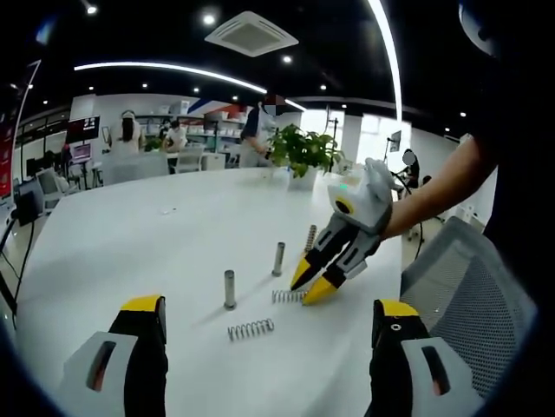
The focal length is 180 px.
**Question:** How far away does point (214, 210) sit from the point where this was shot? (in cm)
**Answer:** 52.1 cm

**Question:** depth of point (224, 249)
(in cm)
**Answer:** 33.7 cm

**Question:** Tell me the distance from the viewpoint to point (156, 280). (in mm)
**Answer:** 225 mm

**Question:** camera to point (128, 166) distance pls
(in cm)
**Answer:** 80.3 cm

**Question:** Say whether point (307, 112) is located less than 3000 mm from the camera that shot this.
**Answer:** nope

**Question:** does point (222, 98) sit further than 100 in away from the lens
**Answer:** yep

